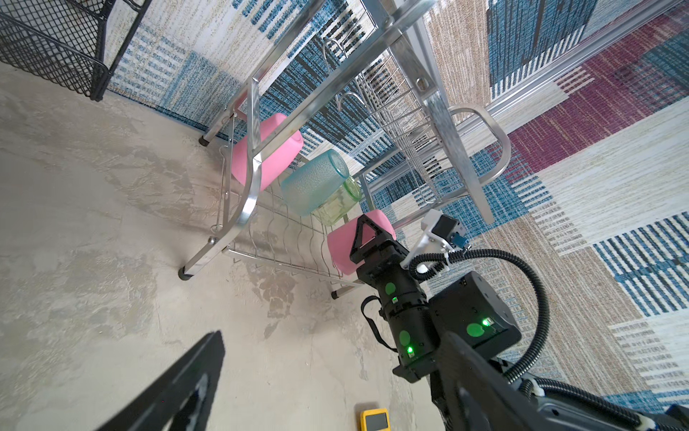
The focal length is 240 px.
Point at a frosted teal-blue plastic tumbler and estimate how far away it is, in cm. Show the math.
Pixel: (314, 181)
Edges: (301, 166), (327, 198)
Size in pixels = √((327 − 301)² + (198 − 166)²) = 41 px
Physical size ≈ 7.1 cm
Distance = focal length × physical size / size in pixels = 240 × 7.1 / 41 = 41.6 cm
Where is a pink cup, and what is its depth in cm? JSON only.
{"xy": [278, 160], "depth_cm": 36.1}
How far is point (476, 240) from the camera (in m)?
0.72
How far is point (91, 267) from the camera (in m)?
0.24
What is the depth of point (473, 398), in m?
0.07
